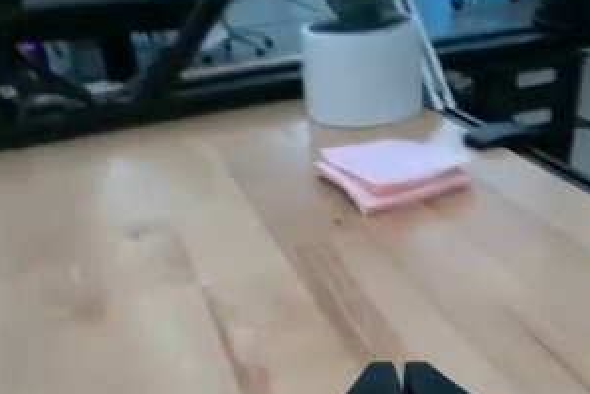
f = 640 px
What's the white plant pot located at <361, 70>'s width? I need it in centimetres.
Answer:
9.6
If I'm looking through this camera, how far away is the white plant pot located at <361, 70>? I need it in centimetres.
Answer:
48.6
